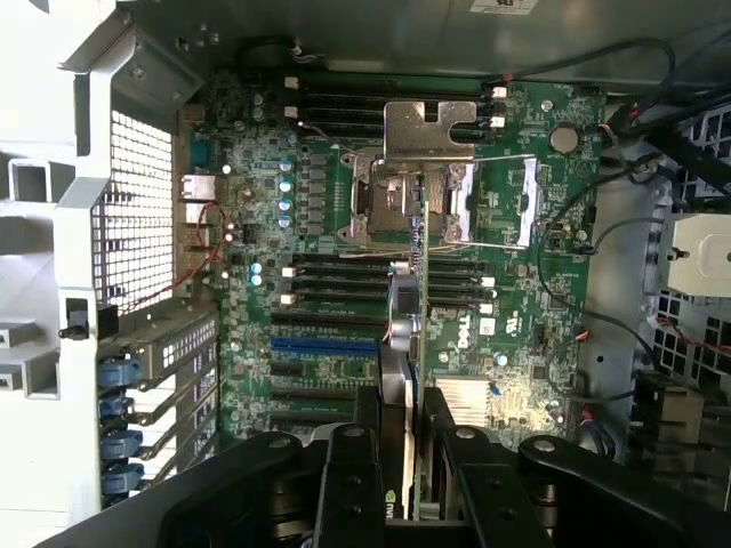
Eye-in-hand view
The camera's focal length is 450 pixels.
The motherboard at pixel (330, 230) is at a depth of 13.5in.
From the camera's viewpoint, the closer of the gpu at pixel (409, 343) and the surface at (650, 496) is the surface at (650, 496).
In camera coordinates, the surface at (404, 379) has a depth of 5.6in.
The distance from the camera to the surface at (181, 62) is 9.7in.
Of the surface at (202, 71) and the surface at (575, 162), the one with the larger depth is the surface at (575, 162).
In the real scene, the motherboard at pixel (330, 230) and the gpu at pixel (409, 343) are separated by 8.0in, point to point.
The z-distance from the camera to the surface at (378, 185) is 13.2in.
